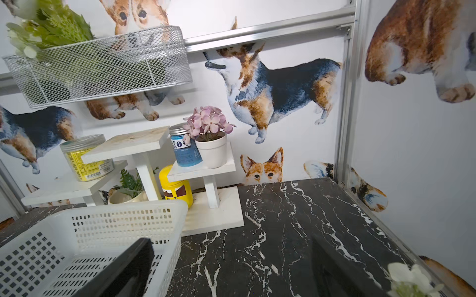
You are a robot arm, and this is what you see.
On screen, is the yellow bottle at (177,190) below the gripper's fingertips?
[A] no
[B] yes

[A] no

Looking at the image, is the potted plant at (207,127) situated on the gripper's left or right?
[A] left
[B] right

[A] left

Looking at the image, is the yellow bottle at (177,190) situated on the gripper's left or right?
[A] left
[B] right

[A] left

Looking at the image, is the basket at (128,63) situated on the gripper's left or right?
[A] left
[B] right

[A] left

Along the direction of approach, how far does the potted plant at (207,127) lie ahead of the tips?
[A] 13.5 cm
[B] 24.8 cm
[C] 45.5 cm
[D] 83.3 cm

[B] 24.8 cm

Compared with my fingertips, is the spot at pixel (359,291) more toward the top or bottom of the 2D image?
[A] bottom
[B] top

[A] bottom

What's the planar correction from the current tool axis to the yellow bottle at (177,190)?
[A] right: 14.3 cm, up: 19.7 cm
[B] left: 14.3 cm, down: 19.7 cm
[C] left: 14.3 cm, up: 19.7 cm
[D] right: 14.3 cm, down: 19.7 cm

[B] left: 14.3 cm, down: 19.7 cm

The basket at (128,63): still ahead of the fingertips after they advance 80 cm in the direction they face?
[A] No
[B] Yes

[A] No

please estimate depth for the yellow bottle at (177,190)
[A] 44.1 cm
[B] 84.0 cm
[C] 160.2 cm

[A] 44.1 cm

